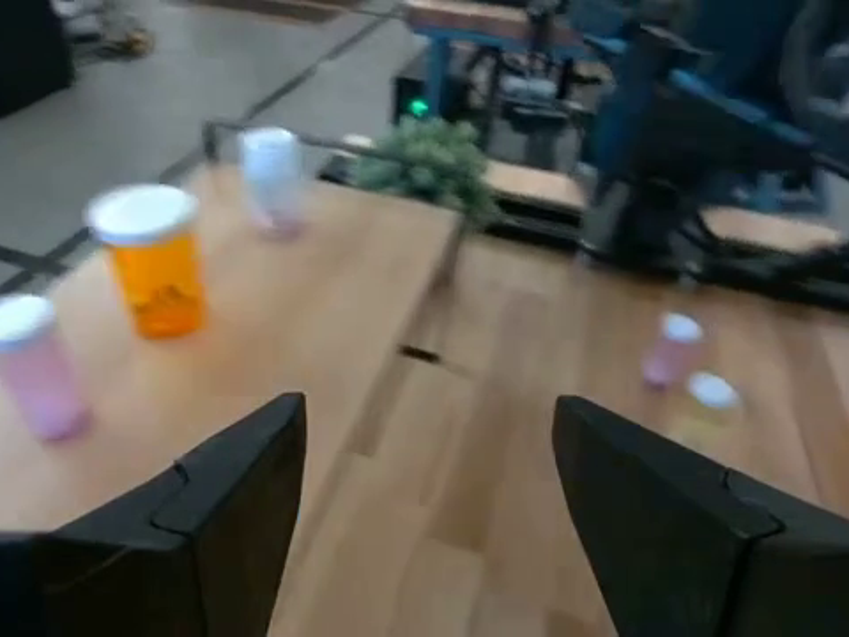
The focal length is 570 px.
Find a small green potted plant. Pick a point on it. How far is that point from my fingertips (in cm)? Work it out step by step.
Where the fingertips would meet: at (442, 423), depth ≈ 11.0 cm
Small green potted plant: at (434, 174), depth ≈ 50.4 cm
Ahead = object depth - fingertip depth = 50.4 - 11.0 = 39.4 cm
Right of the fingertips ≈ 2.9 cm
Down from the fingertips ≈ -15.0 cm
Total distance = √(ahead² + right² + down²) = √(39.4² + 2.9² + (-15.0)²) = 42.3 cm
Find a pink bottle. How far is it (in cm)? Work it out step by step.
Position in the image: (9, 326)
Edges: (4, 386), (62, 346)
Apparent size = √((62 - 4)² + (386 - 346)²) = 70 px
True size ≈ 2.8 cm
Depth = focal length · true size / apparent size = 570 · 2.8 / 70 = 22.8 cm
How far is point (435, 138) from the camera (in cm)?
51.6
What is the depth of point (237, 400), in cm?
26.6
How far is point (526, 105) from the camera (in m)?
2.503
